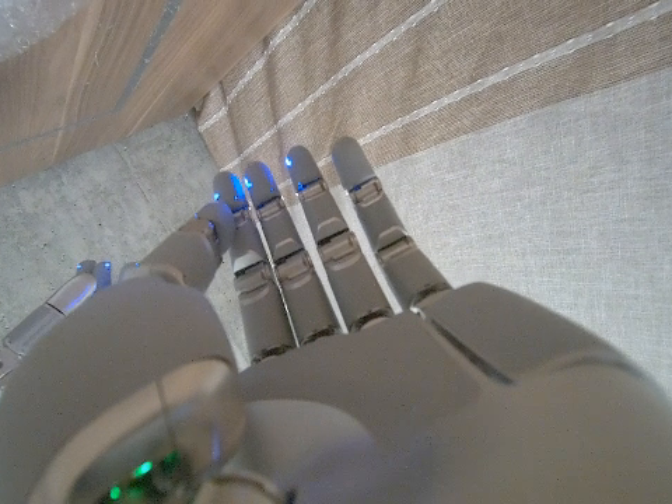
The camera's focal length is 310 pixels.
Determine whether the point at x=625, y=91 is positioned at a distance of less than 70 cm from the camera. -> yes
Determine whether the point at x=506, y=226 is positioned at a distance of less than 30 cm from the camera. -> no
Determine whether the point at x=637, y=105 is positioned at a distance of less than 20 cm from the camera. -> no
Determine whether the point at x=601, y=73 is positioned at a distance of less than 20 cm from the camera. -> no
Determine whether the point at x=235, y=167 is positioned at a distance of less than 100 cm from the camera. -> yes
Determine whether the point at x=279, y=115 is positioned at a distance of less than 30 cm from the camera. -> no
